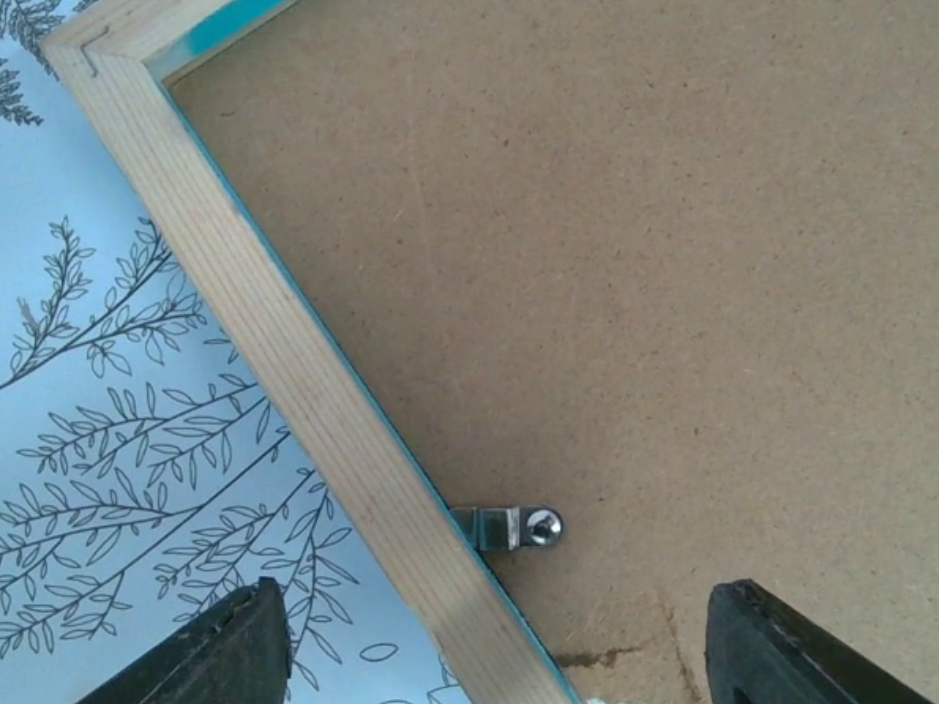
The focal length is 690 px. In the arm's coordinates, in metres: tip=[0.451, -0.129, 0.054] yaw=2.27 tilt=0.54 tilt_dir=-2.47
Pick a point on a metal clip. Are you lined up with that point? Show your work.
Metal clip: pixel (504, 529)
Spot straight below the gripper: (492, 585)
Error right in the picture ≈ 0.002 m
Error up in the picture ≈ 0.009 m
Picture right, in the arm's axes = (cos(yaw), sin(yaw)) = (cos(2.27), sin(2.27)) = (-0.644, 0.765)
Picture up, in the arm's axes = (-sin(yaw), cos(yaw)) = (-0.765, -0.644)
Move = error right × picture right + error up × picture up = 0.002 × (-0.644, 0.765) + 0.009 × (-0.765, -0.644) = (-0.008, -0.004) m
New position = tip + move = (0.451, -0.129) + (-0.008, -0.004) = (0.443, -0.133) m
Length of the move = √((-0.008)² + (-0.004)²) = 0.009 m
Lined up (within 0.02 m)? 0.009 < 0.02, so yes
